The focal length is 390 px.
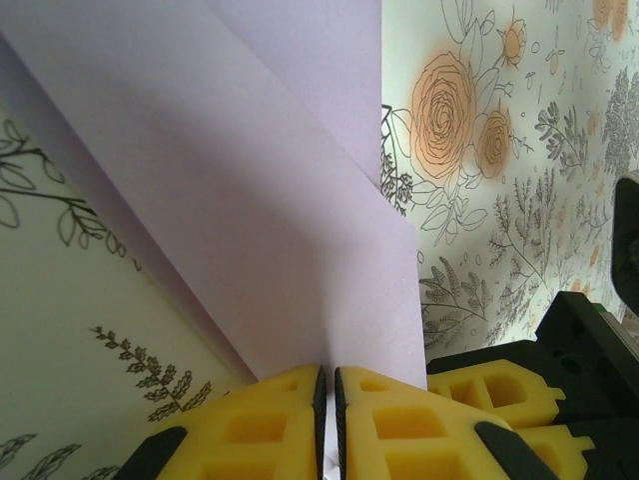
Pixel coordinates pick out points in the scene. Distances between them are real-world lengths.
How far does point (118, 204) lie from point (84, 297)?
16 millimetres

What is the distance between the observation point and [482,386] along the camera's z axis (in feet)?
0.390

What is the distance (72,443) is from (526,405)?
0.365ft

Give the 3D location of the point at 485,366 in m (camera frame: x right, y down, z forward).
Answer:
(0.052, 0.040, 0.123)

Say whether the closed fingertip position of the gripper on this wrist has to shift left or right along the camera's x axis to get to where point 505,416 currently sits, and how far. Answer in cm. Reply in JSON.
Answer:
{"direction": "right", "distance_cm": 5.0}

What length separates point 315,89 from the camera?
0.088 meters

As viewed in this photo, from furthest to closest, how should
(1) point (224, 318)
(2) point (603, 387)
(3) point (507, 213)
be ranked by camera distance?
(3) point (507, 213) → (2) point (603, 387) → (1) point (224, 318)

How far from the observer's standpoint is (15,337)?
0.192ft

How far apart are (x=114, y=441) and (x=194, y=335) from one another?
2.3 centimetres

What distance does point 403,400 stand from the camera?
0.072 metres

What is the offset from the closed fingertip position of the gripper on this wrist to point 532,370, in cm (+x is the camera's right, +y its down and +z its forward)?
(6.3, 0.6, 2.6)

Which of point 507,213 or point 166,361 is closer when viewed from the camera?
point 166,361

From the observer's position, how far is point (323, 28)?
8.5 cm

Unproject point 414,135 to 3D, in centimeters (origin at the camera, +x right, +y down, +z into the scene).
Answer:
(2.8, -3.2, 11.8)

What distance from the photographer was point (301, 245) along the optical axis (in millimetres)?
88

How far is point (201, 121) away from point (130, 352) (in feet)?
0.145

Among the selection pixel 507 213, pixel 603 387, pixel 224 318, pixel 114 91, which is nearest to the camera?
pixel 114 91

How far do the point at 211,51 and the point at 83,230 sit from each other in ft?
0.124

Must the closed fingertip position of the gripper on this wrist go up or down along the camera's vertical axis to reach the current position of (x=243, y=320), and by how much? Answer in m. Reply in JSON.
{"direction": "up", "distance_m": 0.017}

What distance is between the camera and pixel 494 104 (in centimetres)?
14.9

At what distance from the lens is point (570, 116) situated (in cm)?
21.4

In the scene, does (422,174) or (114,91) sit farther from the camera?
(422,174)

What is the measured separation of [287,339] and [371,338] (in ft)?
0.091

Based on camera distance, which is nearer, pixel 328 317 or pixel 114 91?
pixel 114 91

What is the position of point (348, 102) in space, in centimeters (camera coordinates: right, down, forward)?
(0.6, -3.4, 9.5)

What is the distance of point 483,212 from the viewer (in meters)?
0.162

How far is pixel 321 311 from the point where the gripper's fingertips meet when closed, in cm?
1.7
